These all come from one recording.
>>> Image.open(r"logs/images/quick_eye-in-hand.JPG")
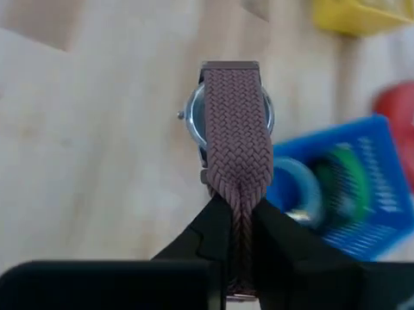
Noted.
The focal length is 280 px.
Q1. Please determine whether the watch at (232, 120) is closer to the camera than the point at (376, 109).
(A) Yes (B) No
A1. A

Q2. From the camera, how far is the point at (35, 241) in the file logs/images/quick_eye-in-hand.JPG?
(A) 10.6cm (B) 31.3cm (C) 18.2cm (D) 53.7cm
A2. C

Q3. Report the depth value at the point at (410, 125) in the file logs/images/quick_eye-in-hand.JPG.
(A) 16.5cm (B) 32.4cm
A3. B

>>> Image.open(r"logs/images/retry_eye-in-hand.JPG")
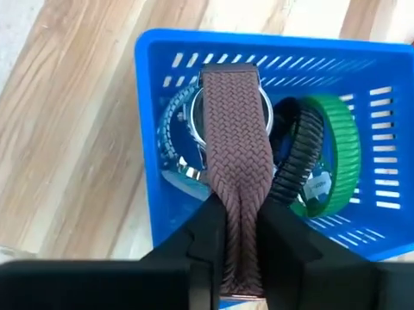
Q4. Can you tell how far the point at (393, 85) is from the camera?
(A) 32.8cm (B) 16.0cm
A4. B

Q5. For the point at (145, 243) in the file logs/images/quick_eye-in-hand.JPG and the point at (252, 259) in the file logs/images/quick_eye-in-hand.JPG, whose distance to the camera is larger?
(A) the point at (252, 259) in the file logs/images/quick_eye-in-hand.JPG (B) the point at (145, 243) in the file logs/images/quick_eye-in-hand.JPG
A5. B

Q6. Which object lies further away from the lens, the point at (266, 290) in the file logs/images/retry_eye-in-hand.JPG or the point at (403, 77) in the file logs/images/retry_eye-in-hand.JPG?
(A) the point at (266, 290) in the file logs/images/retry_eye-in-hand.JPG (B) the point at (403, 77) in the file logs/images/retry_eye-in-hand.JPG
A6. B

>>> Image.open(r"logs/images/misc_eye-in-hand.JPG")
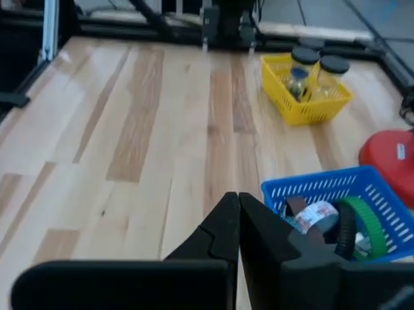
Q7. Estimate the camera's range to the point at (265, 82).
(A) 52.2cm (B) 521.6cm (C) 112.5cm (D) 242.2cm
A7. A

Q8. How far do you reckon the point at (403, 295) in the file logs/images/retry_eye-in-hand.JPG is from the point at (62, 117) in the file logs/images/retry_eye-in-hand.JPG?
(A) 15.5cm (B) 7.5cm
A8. A

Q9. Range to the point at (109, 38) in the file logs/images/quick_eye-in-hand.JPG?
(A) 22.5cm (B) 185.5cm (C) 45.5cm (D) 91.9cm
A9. A

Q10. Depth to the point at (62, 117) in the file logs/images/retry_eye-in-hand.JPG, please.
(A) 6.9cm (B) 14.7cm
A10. B

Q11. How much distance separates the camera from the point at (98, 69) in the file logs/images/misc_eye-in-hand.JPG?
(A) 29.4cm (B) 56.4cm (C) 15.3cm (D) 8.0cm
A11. B

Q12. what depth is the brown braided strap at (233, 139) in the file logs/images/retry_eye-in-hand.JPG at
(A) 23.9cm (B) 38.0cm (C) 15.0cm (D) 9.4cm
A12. D

